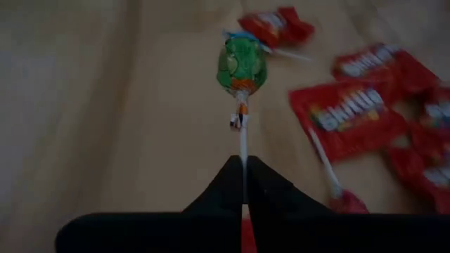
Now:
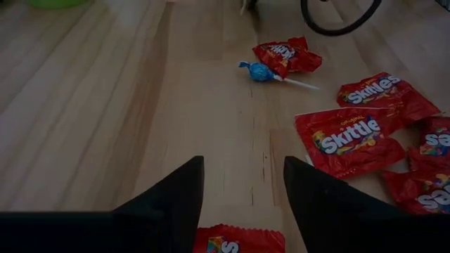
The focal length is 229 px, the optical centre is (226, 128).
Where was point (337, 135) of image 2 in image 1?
[336, 111]
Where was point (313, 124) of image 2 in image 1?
[310, 99]
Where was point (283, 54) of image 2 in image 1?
[273, 23]
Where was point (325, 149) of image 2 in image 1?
[324, 126]
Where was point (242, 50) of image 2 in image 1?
[226, 21]
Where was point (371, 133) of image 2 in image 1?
[374, 107]
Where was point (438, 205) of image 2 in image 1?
[446, 180]
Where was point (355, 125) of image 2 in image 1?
[355, 99]
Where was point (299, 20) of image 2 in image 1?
out of view
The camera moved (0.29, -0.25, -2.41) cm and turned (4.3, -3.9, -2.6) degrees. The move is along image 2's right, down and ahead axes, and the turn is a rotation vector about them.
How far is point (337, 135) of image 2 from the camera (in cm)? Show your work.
In image 1: (336, 111)
Lens distortion: small
Without the rotation = (336, 111) rotated by (-4.3, 3.9, 2.6) degrees = (356, 133)
Shift in x = 356 - 337 = 19 px
Pixels from centre = 356 - 226 = 130 px
Depth = (focal length · move right - pixels from centre · move ahead) / shift = (229 · 0.29 - 130 · (-2.41)) / 19 = (66.41 - (-313.3)) / 19 = 379.71 / 19 = 20.0 cm
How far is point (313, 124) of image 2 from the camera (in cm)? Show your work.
In image 1: (310, 99)
Lens distortion: small
Without the rotation = (310, 99) rotated by (-4.3, 3.9, 2.6) degrees = (328, 120)
Shift in x = 328 - 313 = 15 px
Pixels from centre = 328 - 226 = 102 px
Depth = (focal length · move right - pixels from centre · move ahead) / shift = (229 · 0.29 - 102 · (-2.41)) / 15 = (66.41 - (-245.82)) / 15 = 312.23 / 15 = 20.8 cm
